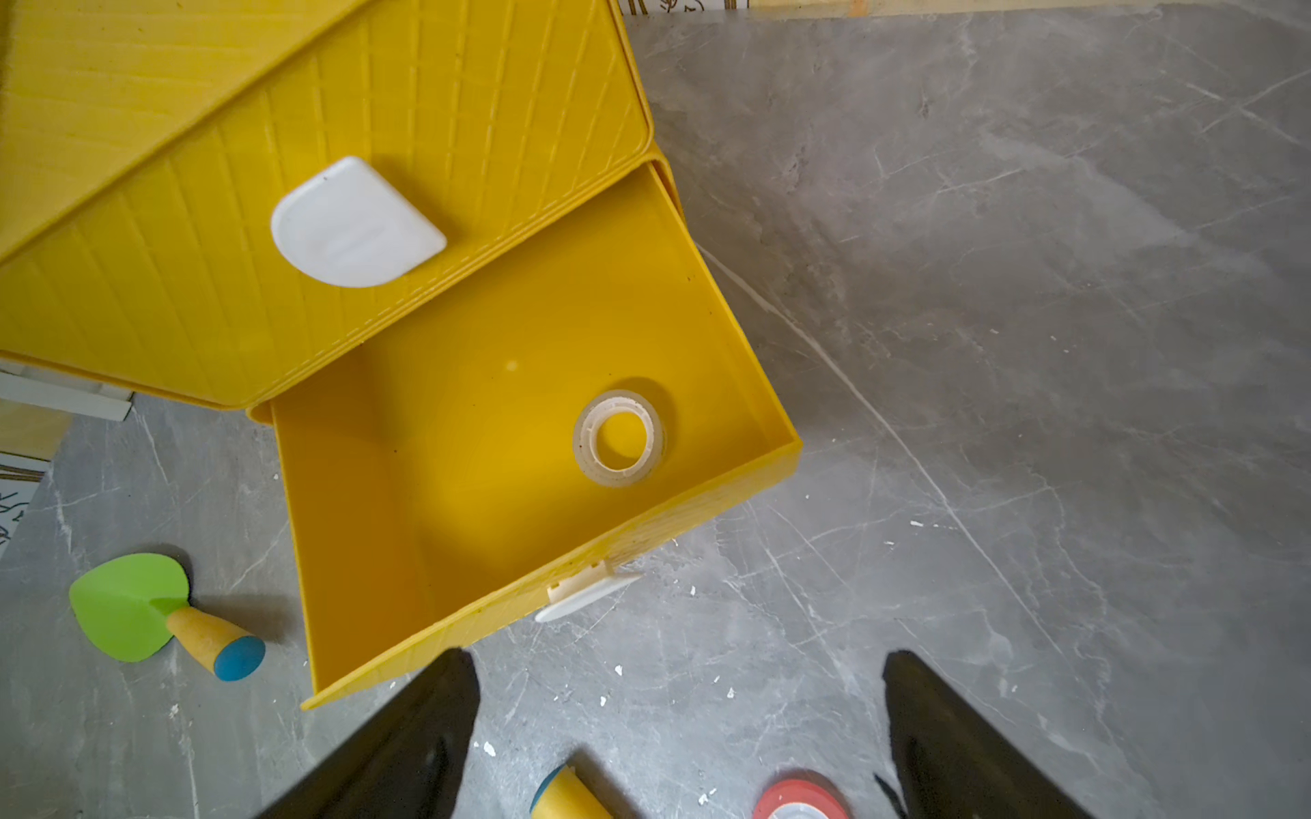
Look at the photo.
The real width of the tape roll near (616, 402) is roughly 41 mm.
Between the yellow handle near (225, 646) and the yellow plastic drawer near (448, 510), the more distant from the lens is the yellow handle.
